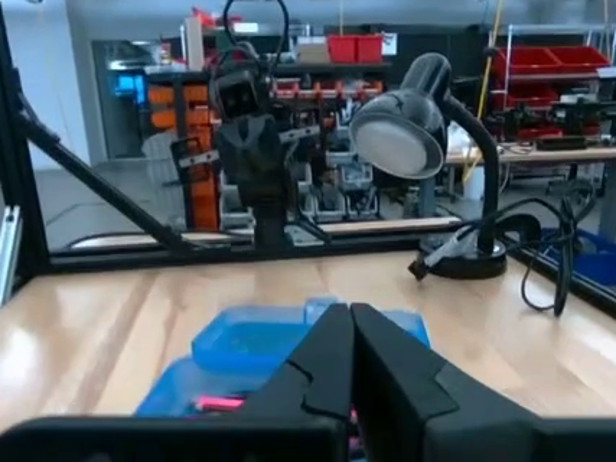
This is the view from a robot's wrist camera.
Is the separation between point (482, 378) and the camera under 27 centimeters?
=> No
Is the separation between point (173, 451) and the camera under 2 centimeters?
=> No
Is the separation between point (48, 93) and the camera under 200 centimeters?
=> No
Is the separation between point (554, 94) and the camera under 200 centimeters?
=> No
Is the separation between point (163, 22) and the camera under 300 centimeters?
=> No
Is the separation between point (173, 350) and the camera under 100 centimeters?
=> Yes
